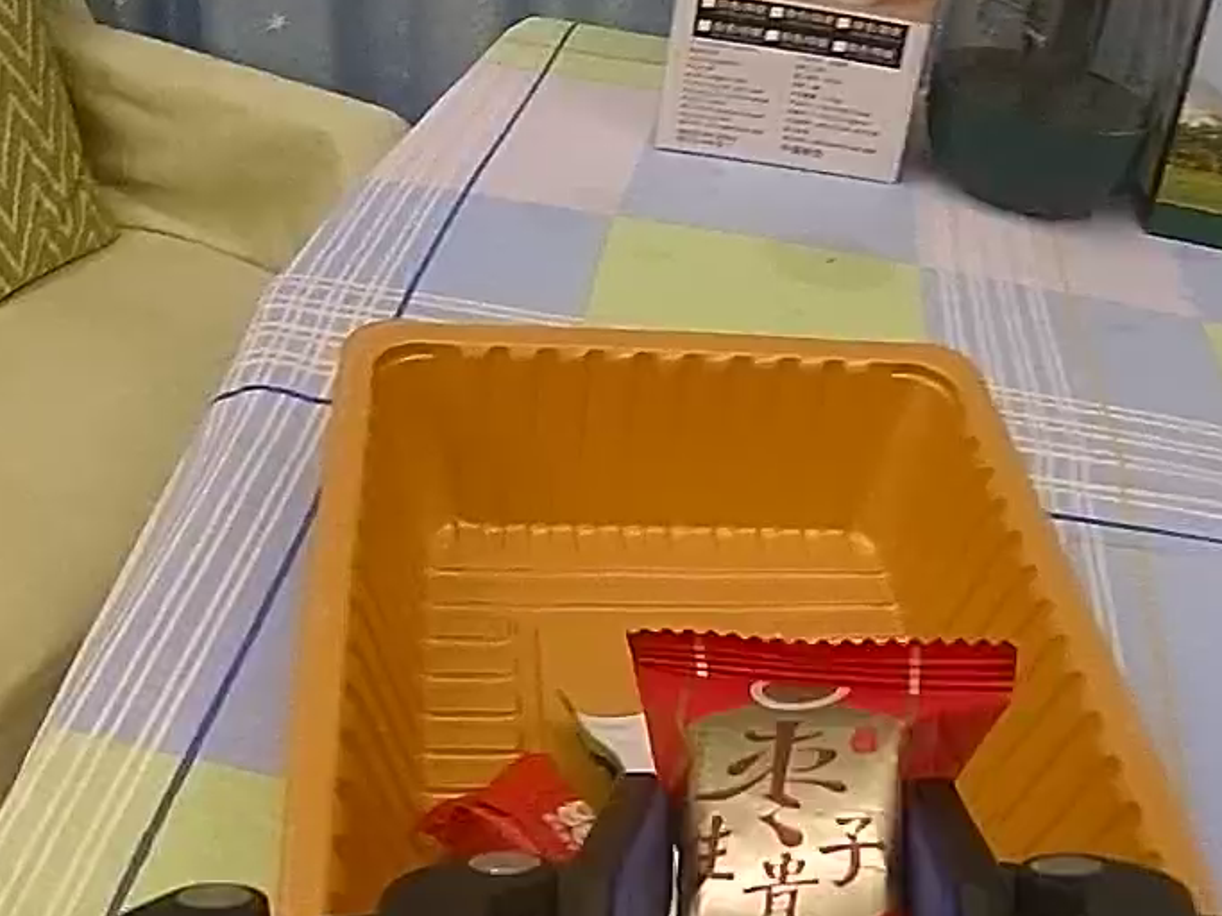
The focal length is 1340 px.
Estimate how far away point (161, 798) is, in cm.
34.1
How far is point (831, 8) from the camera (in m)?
0.655
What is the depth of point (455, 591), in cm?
42.6
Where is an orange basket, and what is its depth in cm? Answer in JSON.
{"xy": [523, 491], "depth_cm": 44.7}
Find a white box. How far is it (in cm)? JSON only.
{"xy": [802, 31], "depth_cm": 66.3}
